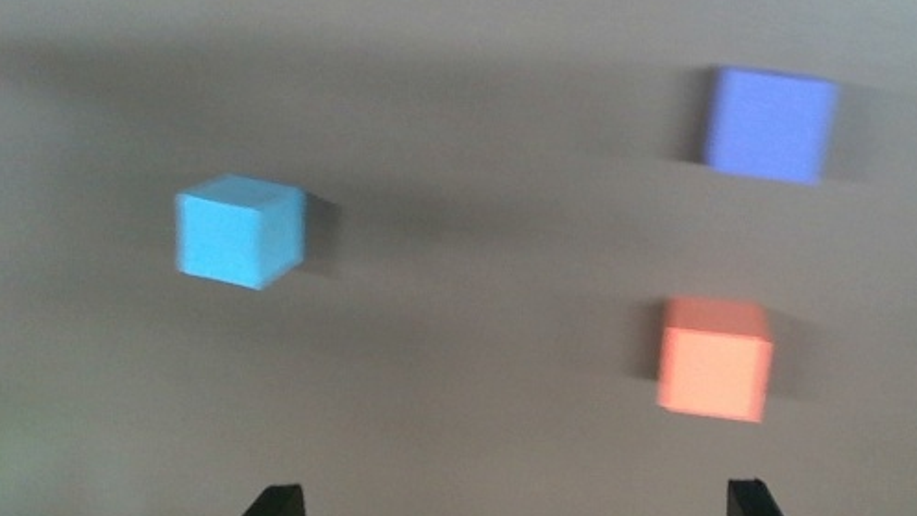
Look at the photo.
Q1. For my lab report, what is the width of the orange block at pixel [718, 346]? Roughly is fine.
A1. 7 centimeters

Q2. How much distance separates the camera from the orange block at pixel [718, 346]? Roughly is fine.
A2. 47 centimeters

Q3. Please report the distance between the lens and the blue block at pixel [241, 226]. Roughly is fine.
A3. 49 centimeters

